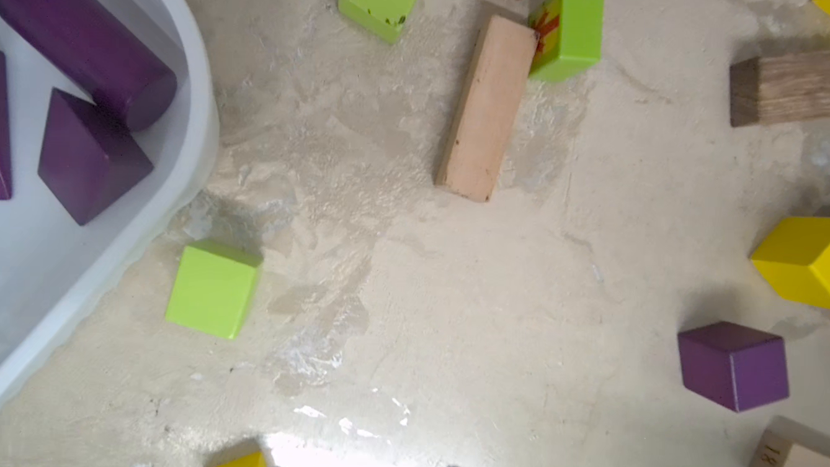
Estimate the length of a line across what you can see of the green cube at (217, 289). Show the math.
True span ≈ 3.0 cm
Opposite edges: (176, 277), (251, 300)
Span in the image = √((251 - 176)² + (300 - 277)²) = 78 px
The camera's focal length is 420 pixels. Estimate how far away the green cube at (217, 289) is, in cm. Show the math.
Depth = focal length · true span / span in the image = 420 · 3.0 / 78 = 16.2 cm
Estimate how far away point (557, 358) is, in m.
0.217
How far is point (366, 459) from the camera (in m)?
0.211
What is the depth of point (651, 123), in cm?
21.2
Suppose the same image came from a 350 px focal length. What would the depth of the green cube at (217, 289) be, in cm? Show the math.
Depth = focal length · true span / span in the image = 350 · 3.0 / 78 = 13.5 cm
